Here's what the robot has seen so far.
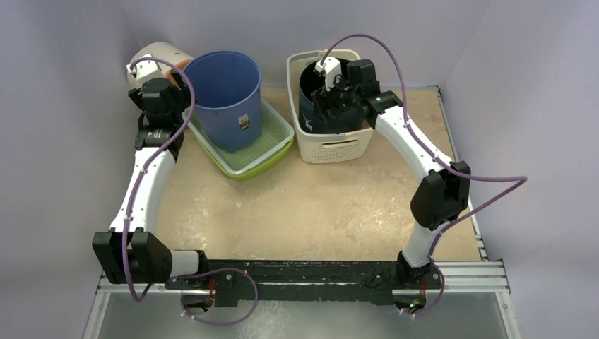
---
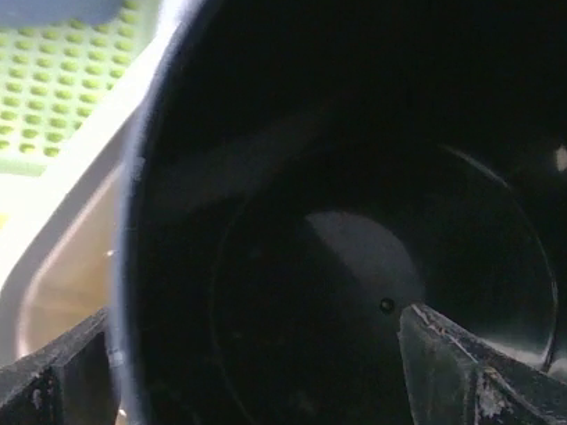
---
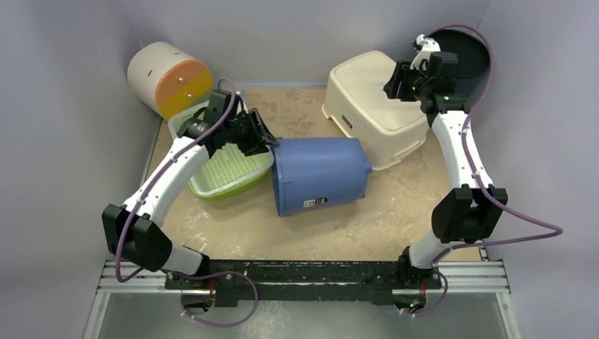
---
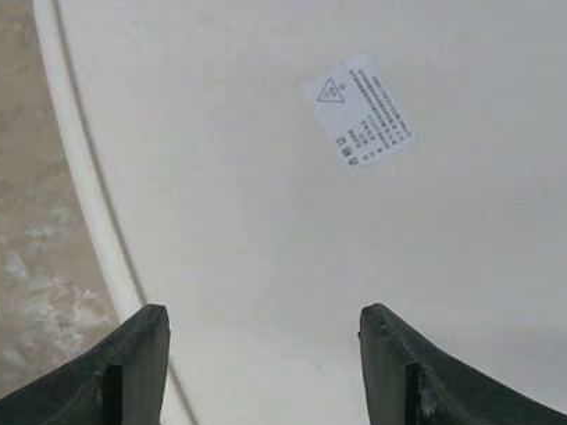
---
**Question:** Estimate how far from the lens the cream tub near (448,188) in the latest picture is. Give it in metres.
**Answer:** about 0.240 m

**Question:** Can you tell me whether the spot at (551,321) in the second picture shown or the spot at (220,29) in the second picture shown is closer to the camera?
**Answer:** the spot at (220,29) in the second picture shown

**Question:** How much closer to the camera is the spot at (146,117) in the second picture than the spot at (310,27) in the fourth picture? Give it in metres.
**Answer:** 0.150 m

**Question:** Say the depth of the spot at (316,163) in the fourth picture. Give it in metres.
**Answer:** about 0.252 m

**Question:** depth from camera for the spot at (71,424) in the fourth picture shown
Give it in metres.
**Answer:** about 0.075 m

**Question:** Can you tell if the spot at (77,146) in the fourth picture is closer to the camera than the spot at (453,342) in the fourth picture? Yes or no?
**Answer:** no

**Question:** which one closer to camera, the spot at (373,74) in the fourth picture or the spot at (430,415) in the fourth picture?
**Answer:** the spot at (430,415) in the fourth picture

